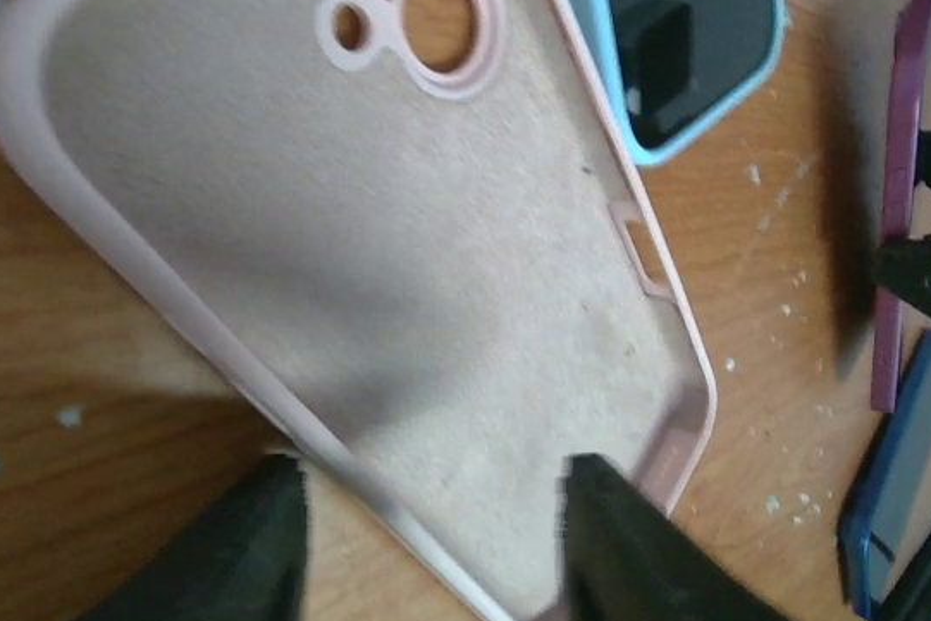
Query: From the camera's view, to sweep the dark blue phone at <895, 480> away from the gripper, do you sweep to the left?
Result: no
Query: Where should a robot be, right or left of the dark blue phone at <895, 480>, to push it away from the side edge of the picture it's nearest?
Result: right
